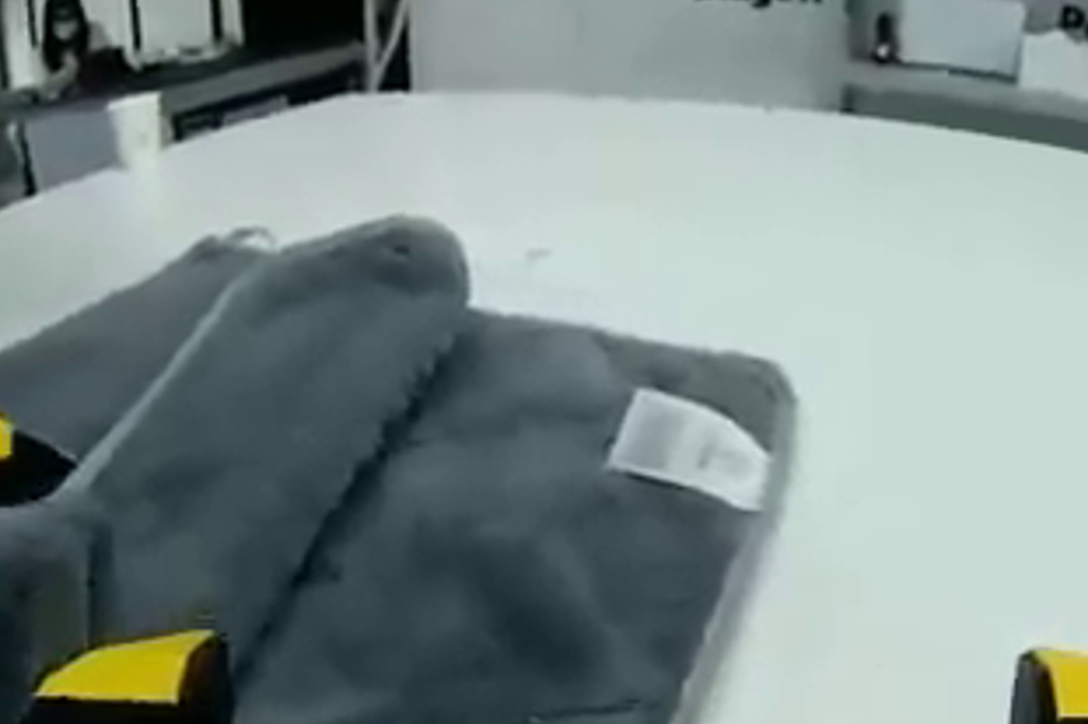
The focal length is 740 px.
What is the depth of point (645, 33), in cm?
256.3
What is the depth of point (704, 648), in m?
0.170
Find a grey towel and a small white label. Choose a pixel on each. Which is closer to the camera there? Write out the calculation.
Grey towel: at (453, 568), depth ≈ 19.5 cm
Small white label: at (687, 449), depth ≈ 23.7 cm
Comparison: 19.5 < 23.7
Closer to the camera: grey towel
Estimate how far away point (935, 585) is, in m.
0.186
